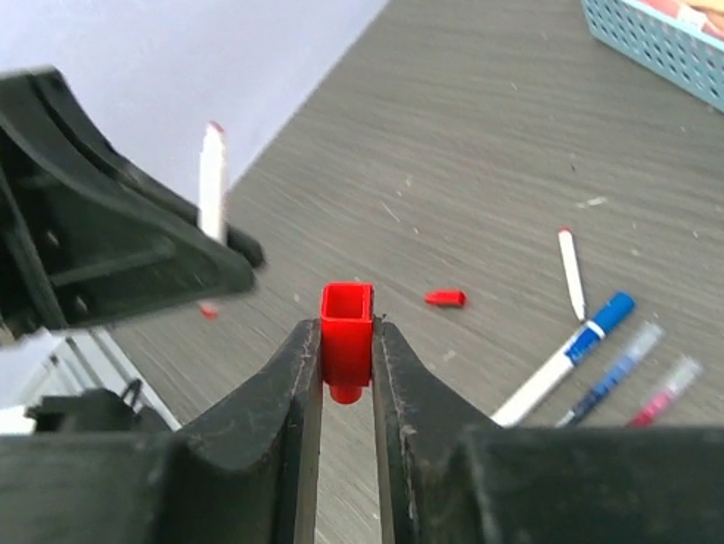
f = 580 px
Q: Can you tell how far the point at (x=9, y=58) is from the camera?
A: Roughly 587 mm.
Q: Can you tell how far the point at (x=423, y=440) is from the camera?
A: Roughly 75 mm.
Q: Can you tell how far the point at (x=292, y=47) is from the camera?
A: Roughly 791 mm.
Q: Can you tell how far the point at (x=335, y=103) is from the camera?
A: Roughly 730 mm.
